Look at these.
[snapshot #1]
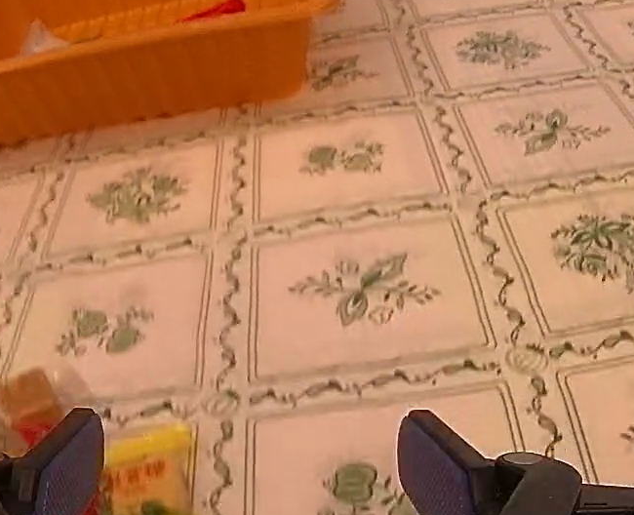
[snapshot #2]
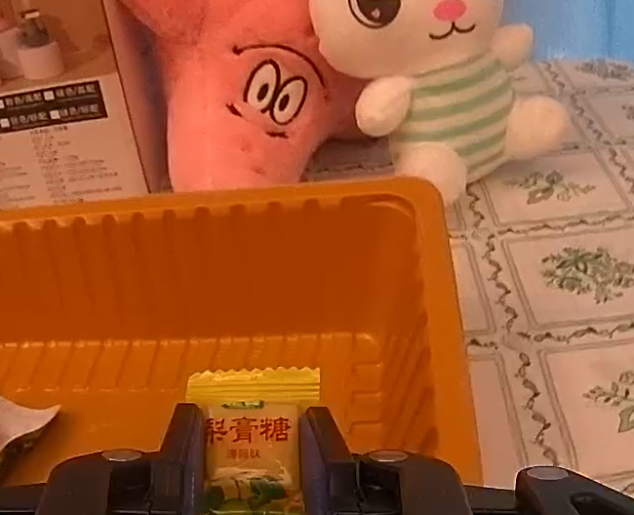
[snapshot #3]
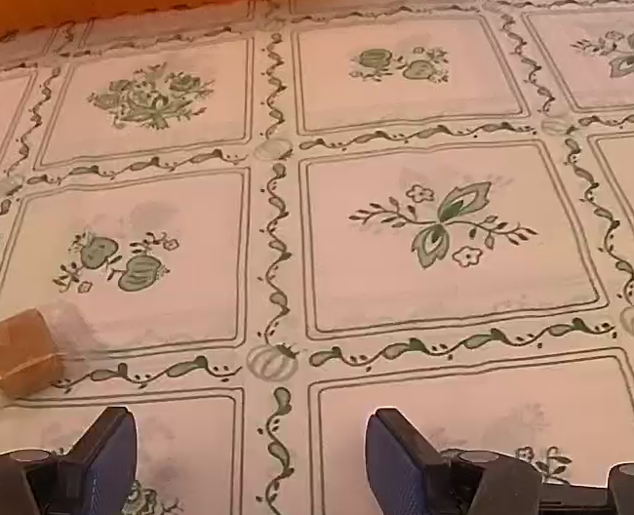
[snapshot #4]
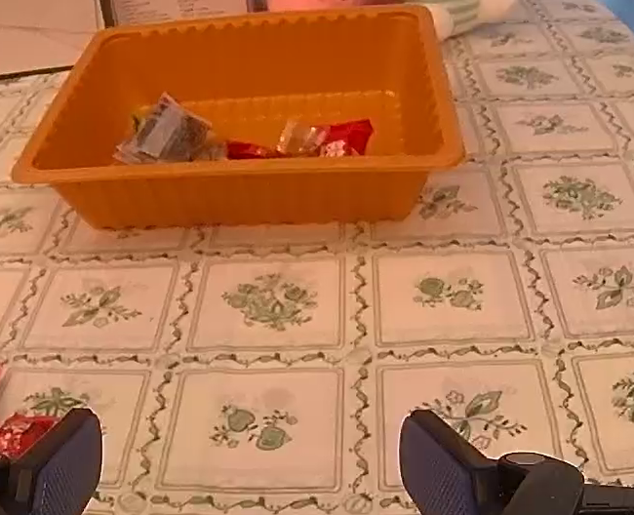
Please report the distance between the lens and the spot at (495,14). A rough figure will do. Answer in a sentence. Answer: The estimated depth of the spot at (495,14) from the camera is 655 millimeters.
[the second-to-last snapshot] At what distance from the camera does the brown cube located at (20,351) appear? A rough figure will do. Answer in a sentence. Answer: The brown cube located at (20,351) has a depth from the camera of 188 millimeters.
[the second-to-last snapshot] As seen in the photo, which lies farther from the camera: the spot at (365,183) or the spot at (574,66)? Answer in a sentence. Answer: Given the spot at (365,183) and the spot at (574,66), the farther one from the lens is the spot at (574,66).
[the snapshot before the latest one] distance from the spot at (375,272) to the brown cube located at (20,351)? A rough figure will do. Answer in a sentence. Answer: The direct distance between the spot at (375,272) and the brown cube located at (20,351) works out to 102 millimeters.
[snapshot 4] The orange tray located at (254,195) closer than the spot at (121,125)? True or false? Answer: True.
